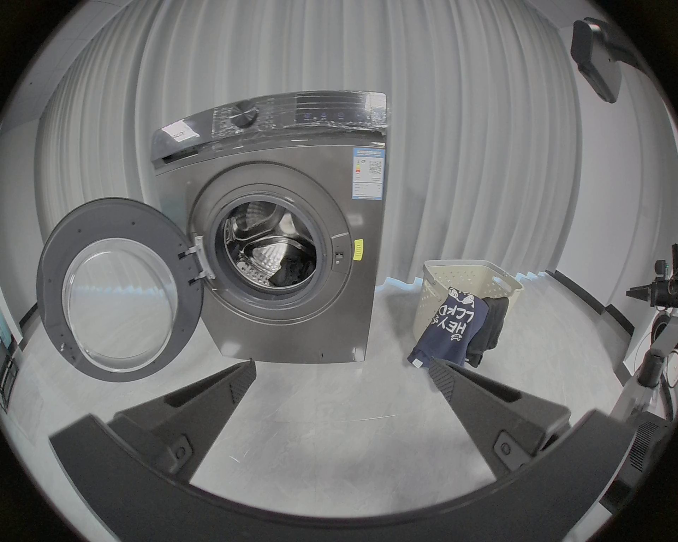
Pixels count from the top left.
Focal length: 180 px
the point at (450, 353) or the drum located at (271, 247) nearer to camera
The point at (450, 353)
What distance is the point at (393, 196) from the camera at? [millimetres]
912 millimetres
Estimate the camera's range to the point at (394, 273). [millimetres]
1184 millimetres
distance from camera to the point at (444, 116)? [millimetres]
691 millimetres
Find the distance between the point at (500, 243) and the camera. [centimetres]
104.7 centimetres
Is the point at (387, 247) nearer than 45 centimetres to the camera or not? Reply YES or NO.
NO
